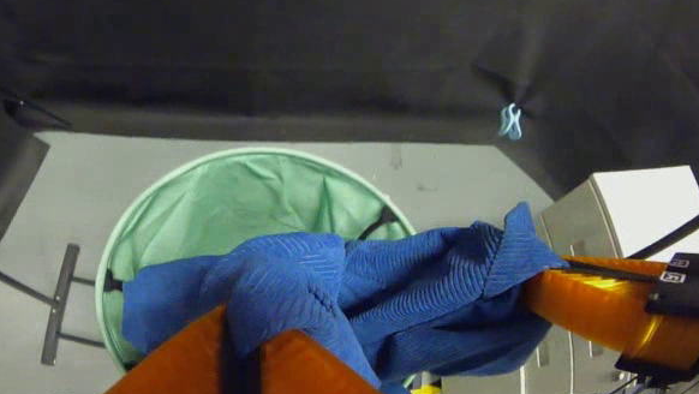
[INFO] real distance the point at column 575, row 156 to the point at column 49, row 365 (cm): 159
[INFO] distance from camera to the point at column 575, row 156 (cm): 114
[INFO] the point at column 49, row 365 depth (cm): 56
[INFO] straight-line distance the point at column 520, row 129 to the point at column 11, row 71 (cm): 145
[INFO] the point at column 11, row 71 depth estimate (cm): 54
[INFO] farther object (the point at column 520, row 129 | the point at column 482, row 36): point at column 520, row 129
